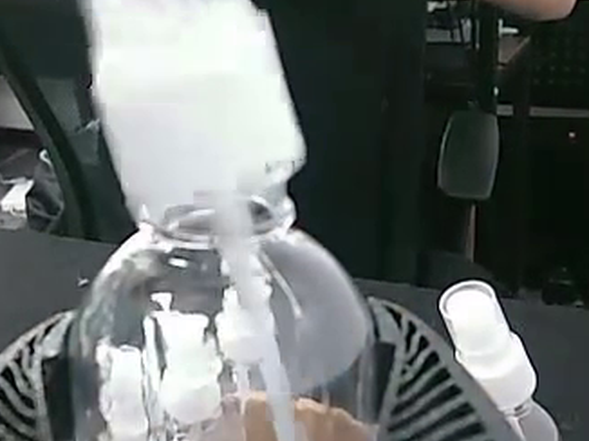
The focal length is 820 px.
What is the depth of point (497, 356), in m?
0.257
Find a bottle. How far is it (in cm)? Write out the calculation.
Position in the image: (243, 320)
Opposite edges: (100, 272), (345, 272)
Span in the image = 345 − 100 = 245 px
True span ≈ 3.6 cm
Distance = focal length × true span / span in the image = 820 × 3.6 / 245 = 12.0 cm
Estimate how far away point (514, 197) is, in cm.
152.1
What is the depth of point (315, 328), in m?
0.114
